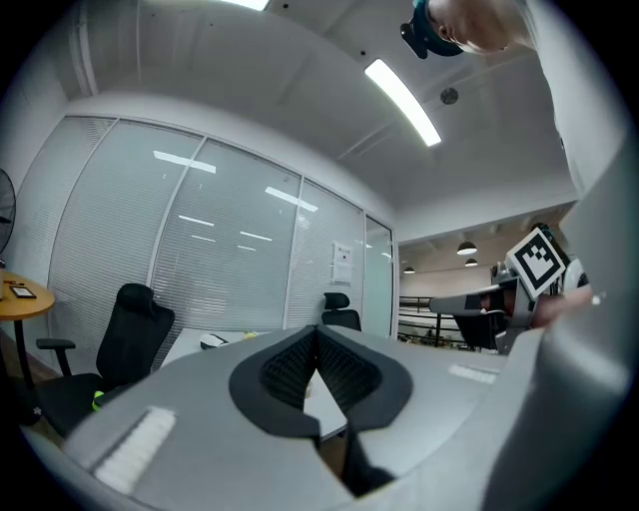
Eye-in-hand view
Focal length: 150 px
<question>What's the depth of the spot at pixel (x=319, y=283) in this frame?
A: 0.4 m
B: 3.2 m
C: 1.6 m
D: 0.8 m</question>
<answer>C: 1.6 m</answer>
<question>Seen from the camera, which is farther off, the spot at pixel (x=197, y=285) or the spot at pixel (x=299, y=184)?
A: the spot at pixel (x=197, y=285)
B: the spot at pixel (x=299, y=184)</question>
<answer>B: the spot at pixel (x=299, y=184)</answer>
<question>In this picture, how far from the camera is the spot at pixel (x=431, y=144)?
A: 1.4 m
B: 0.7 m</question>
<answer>A: 1.4 m</answer>
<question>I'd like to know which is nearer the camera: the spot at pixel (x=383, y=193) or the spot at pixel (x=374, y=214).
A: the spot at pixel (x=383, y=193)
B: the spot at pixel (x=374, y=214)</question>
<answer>B: the spot at pixel (x=374, y=214)</answer>
